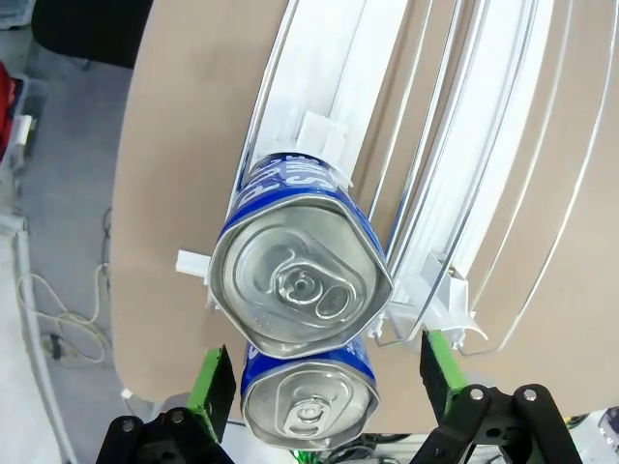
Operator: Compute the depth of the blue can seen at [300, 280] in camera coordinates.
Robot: The blue can seen at [300, 280] appears at a camera distance of 97 millimetres.
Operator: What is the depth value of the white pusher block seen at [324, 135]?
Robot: The camera sees the white pusher block seen at [324, 135] at a depth of 212 millimetres.
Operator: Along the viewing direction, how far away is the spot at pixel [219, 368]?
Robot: Along the camera's viewing axis, the spot at pixel [219, 368] is 128 millimetres out.
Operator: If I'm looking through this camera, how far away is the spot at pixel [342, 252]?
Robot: The camera is separated from the spot at pixel [342, 252] by 96 millimetres.
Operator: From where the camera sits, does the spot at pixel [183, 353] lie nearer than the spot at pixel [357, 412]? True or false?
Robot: False.
